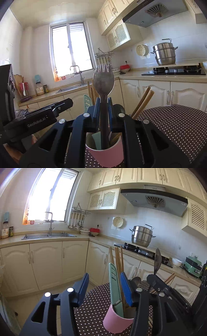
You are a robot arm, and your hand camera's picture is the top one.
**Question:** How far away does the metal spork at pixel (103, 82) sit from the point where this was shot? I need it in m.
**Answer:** approximately 0.125 meters

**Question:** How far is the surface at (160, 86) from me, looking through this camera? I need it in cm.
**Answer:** approximately 61.4 centimeters

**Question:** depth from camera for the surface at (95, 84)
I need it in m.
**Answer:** approximately 0.125 meters

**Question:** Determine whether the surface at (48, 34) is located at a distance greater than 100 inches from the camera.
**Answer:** nope

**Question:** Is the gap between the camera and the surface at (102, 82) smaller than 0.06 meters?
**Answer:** nope

